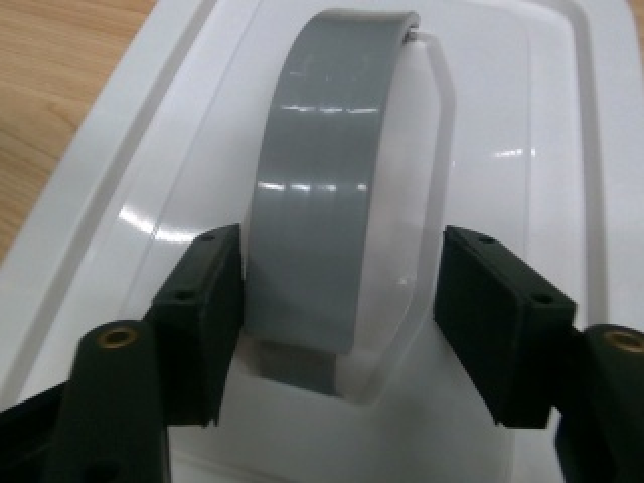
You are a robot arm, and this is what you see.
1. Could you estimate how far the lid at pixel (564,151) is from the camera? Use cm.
Approximately 13.8 cm.
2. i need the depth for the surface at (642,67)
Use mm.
151 mm or so.
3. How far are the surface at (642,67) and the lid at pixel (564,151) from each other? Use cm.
Approximately 4.7 cm.
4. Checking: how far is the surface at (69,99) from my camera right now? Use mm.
149 mm from the camera.
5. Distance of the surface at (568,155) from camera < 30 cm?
yes
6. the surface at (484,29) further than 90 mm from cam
yes
